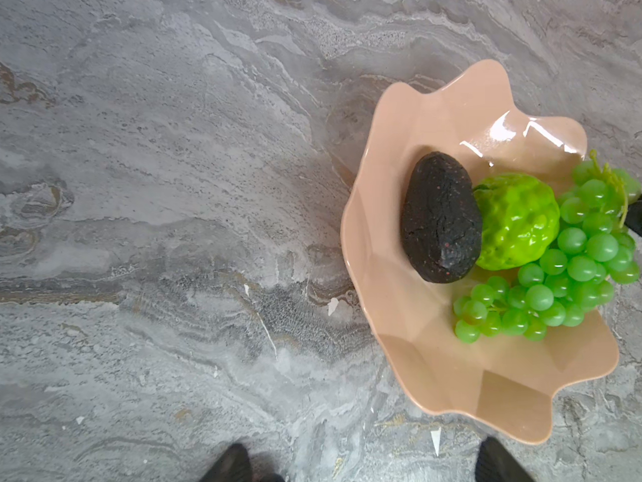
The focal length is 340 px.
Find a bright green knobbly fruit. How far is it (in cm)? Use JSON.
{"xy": [515, 227], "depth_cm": 23.8}
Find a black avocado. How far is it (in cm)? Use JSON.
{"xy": [440, 217], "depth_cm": 23.1}
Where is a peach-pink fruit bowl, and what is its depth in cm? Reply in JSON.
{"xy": [464, 383], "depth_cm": 24.0}
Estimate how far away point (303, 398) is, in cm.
23.6
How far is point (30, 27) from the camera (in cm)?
20.5
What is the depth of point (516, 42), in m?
0.371
